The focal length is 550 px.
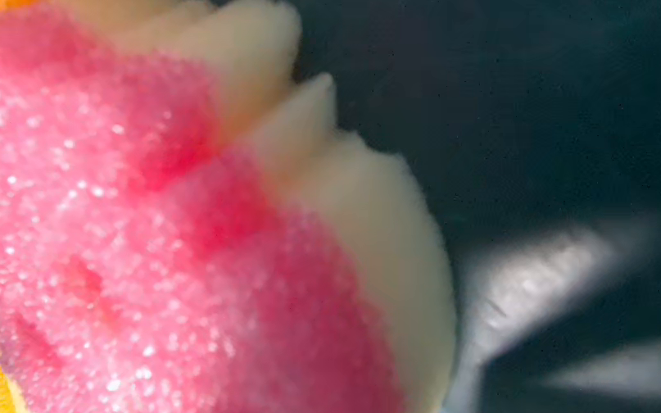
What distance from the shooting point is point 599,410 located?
0.289 feet

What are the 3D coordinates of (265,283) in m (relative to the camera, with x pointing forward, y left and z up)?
(0.065, 0.007, -0.008)

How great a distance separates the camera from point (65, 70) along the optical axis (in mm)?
66

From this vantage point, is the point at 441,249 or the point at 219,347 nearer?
the point at 219,347

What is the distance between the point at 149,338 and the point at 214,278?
17mm

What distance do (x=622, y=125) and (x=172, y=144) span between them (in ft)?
0.174

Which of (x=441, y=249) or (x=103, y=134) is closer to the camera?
(x=103, y=134)

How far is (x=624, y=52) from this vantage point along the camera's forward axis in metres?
0.061

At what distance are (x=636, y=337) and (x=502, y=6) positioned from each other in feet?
0.152

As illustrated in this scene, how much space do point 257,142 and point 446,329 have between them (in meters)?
0.042

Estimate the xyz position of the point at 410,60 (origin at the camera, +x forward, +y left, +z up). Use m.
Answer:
(0.077, -0.011, 0.020)

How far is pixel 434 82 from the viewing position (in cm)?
7.6

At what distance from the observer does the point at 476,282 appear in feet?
0.291

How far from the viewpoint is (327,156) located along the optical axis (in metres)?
0.079

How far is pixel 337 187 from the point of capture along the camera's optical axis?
0.074 meters

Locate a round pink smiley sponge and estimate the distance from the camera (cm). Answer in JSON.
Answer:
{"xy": [158, 291], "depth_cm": 6.8}

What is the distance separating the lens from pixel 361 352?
0.070 m
